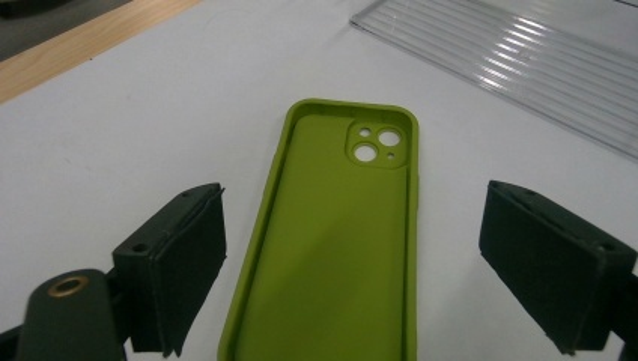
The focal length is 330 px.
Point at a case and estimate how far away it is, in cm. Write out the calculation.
Pixel: (339, 254)
Endpoints: (254, 229), (415, 231)
Span in pixels = √((415 - 254)² + (231 - 229)²) = 161 px
Actual span ≈ 7.7 cm
Depth = focal length · actual span / span in pixels = 330 · 7.7 / 161 = 15.8 cm
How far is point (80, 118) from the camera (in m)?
0.214
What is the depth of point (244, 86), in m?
0.224
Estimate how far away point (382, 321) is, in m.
0.139
